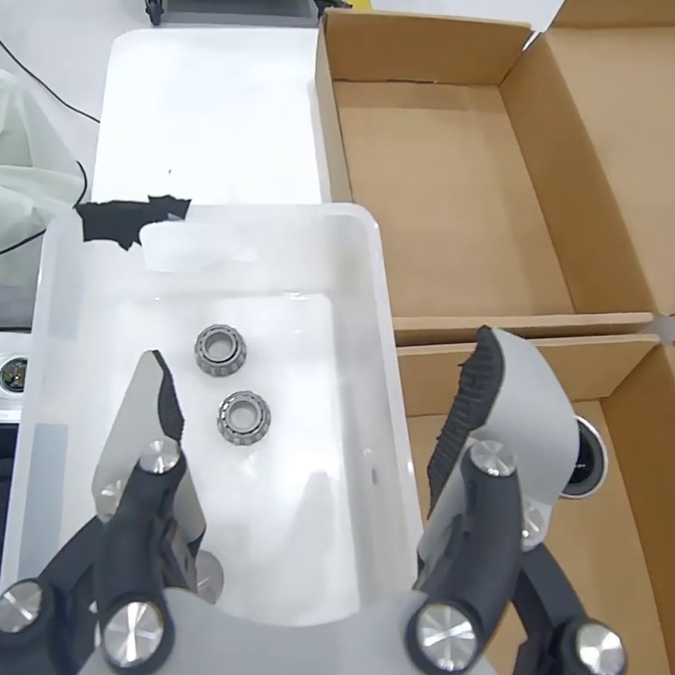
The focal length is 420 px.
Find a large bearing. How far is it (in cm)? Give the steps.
Position in the image: (243, 413)
Opposite edges: (244, 390), (244, 444)
Size in pixels = 444 - 390 = 54 px
Physical size ≈ 3.7 cm
Depth = focal length × physical size / size in pixels = 420 × 3.7 / 54 = 28.8 cm
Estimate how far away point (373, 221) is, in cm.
25.5
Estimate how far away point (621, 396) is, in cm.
30.6
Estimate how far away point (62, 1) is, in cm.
126.7
